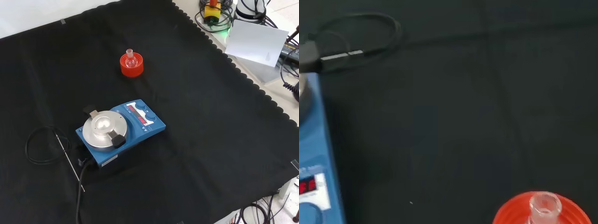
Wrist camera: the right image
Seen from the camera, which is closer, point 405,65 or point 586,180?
point 586,180

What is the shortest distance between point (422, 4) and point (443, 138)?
1.017 ft

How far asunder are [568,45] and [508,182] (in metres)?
0.270

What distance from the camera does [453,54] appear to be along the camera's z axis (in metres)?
0.705

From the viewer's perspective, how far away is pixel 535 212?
1.312 feet

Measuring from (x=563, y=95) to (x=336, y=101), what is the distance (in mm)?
312

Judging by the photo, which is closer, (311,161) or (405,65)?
(311,161)

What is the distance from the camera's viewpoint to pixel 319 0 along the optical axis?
32.90 inches

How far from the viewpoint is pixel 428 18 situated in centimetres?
77.5

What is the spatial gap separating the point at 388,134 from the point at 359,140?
3.7 centimetres

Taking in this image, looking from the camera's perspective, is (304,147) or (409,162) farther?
(409,162)

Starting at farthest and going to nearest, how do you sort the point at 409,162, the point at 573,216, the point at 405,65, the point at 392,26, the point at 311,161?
1. the point at 392,26
2. the point at 405,65
3. the point at 409,162
4. the point at 311,161
5. the point at 573,216

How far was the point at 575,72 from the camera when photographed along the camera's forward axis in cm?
65.8

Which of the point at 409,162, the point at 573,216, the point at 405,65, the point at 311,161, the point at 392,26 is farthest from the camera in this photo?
the point at 392,26

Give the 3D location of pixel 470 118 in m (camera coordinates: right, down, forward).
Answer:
(0.029, 0.008, 0.612)

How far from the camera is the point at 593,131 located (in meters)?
0.581

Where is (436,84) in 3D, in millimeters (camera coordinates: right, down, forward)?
(-16, -39, 661)

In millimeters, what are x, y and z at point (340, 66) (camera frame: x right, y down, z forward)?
(-161, -68, 703)

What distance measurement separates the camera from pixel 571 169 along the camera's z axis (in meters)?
0.543

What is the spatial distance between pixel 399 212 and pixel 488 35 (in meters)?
0.335

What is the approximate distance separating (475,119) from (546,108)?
0.312ft

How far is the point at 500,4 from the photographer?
0.790 m

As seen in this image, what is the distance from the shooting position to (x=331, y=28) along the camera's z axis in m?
0.772
